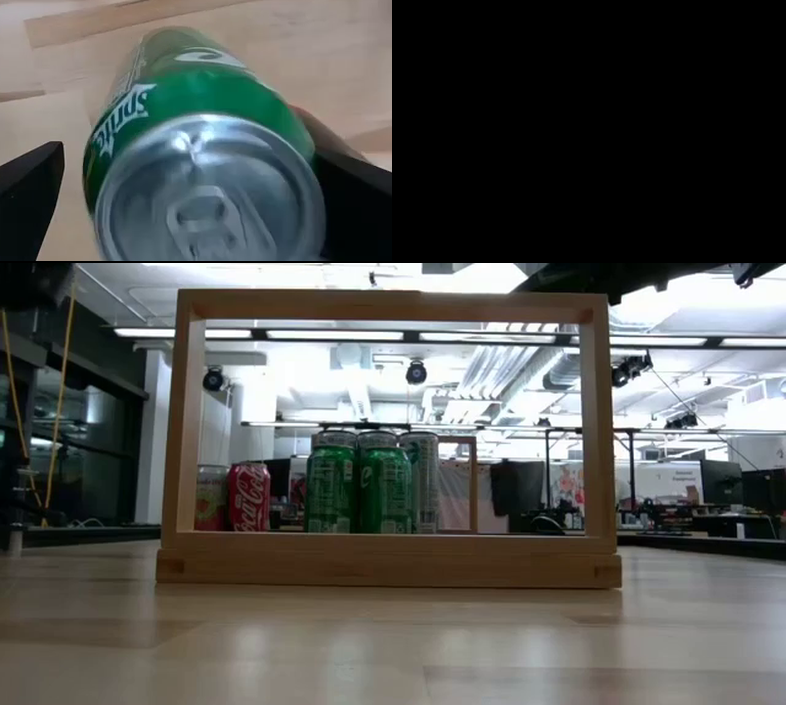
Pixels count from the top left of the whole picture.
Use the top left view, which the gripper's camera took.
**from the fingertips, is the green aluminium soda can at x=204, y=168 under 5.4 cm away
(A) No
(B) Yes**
(B)

